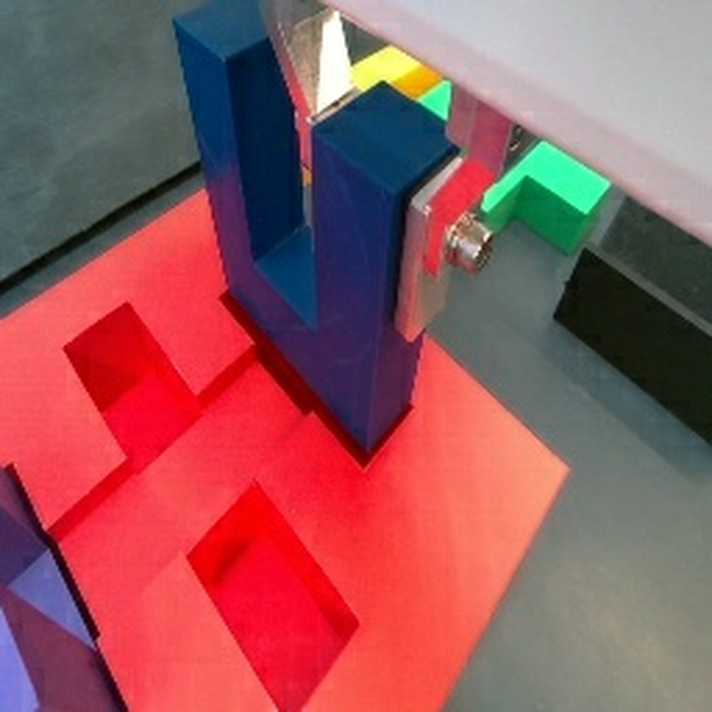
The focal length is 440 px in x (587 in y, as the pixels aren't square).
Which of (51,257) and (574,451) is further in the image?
(51,257)

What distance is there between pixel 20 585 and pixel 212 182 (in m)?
0.14

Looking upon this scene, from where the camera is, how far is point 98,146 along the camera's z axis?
318 mm

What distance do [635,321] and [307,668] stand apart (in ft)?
0.77

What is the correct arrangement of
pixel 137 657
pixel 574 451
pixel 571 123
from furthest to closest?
1. pixel 574 451
2. pixel 137 657
3. pixel 571 123

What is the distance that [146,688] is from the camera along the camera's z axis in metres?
0.14

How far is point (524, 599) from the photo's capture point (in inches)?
8.32

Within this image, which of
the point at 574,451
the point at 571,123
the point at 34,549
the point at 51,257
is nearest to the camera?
the point at 571,123

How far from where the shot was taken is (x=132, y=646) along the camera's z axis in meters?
0.15

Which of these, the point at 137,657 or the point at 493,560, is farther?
the point at 493,560

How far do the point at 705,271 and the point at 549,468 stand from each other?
0.20 m

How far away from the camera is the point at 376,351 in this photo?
150mm

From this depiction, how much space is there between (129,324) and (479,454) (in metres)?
0.18

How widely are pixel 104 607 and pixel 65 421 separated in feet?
0.21

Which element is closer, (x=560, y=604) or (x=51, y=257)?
(x=560, y=604)

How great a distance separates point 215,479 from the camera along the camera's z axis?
188 mm

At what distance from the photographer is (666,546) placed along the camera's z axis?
8.92 inches

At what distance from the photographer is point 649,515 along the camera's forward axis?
0.23 metres

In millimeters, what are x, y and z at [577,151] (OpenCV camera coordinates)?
(34, -23, 64)

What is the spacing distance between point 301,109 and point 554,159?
0.932 ft

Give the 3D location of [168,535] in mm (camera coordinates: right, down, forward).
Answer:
(-73, 54, 176)

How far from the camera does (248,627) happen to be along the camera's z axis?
192 millimetres

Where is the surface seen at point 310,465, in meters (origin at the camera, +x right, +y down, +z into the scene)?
(-0.016, 0.034, 0.183)
